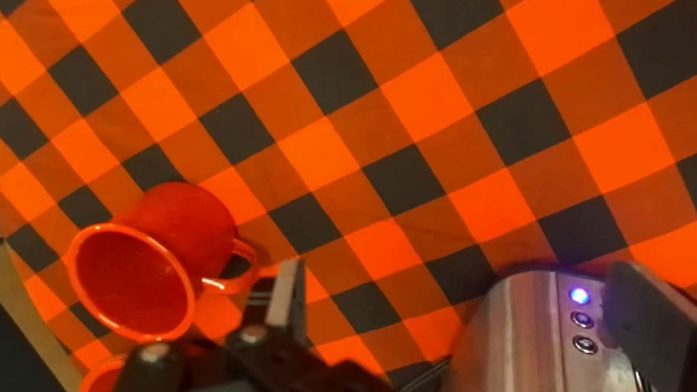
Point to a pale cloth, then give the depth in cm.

no pale cloth in view

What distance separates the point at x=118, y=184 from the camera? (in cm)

roughly 41.5cm

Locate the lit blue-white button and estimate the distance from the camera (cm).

x=579, y=296, 29.6cm

